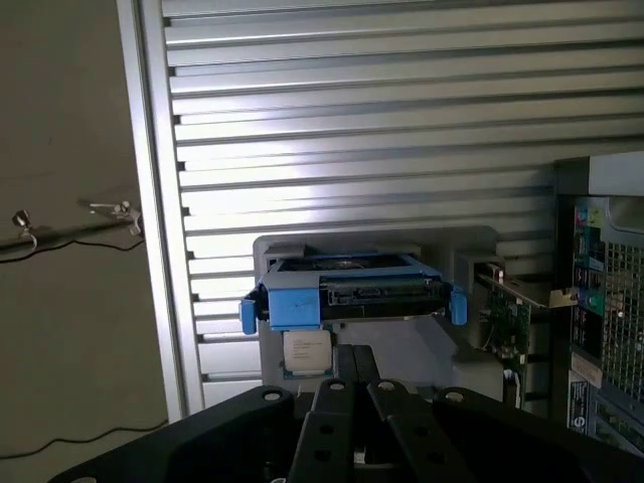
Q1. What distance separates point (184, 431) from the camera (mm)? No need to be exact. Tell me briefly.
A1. Somewhere near 86mm.

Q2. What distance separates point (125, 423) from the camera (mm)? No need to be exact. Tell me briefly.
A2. Somewhere near 1328mm.

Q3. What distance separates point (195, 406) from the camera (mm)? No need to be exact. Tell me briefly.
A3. Somewhere near 383mm.

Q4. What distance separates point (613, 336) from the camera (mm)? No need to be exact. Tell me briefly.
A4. Somewhere near 301mm.

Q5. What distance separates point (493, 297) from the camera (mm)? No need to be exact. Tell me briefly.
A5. Somewhere near 321mm.

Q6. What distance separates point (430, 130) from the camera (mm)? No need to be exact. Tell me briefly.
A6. Somewhere near 345mm.

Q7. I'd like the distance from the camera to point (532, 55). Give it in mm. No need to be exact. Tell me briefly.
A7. Roughly 335mm from the viewpoint.

